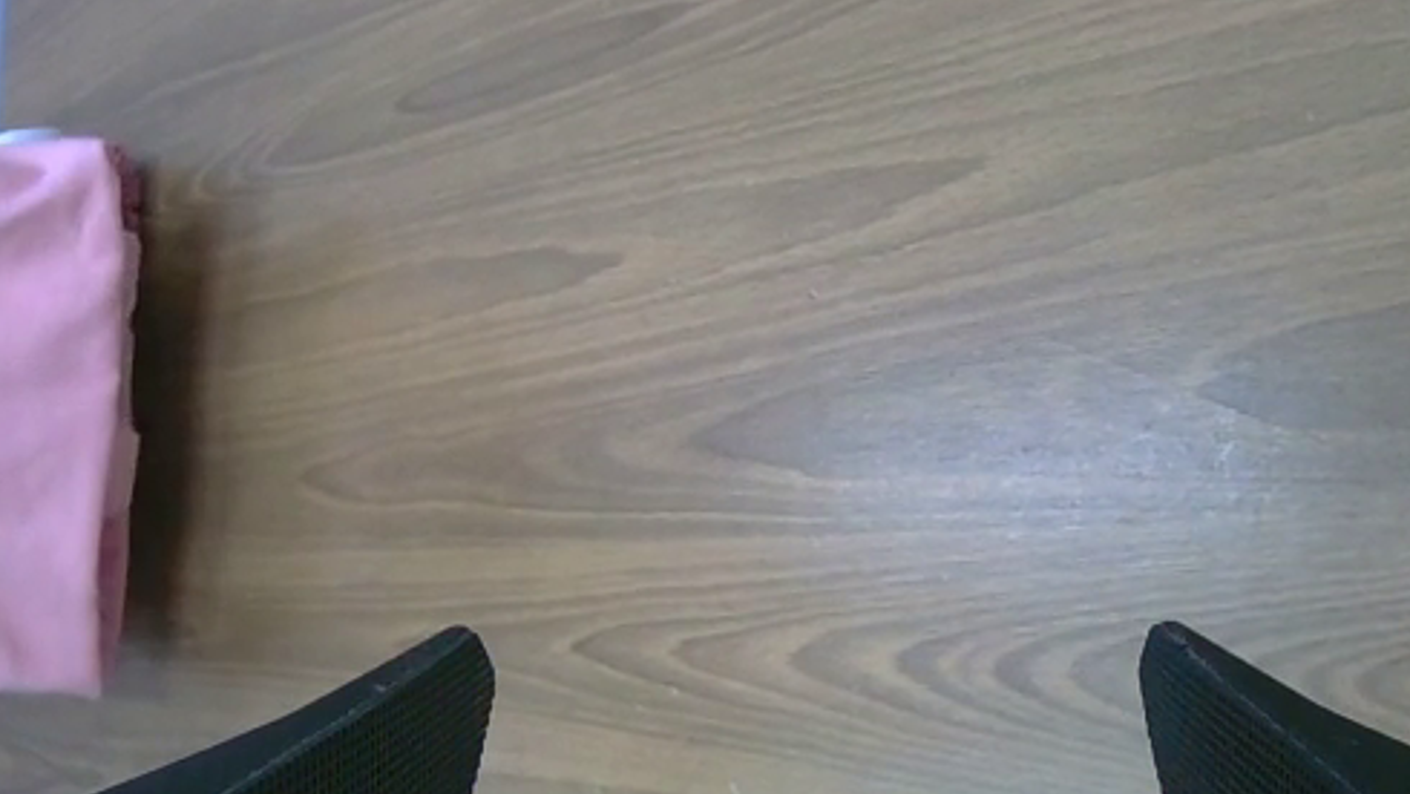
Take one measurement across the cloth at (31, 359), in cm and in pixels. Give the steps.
Physical size ~ 24.1 cm
Endpoints: (31, 145), (31, 688)
Size in the image = 688 - 145 = 543 px
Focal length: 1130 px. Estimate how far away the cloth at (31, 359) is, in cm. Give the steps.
Distance from the camera = focal length * physical size / size in the image = 1130 * 24.1 / 543 = 50.2 cm
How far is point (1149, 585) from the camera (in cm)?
27.1
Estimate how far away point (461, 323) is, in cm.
42.1
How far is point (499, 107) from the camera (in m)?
0.417
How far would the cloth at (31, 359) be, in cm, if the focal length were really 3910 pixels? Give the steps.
Distance from the camera = focal length * physical size / size in the image = 3910 * 24.1 / 543 = 173.5 cm
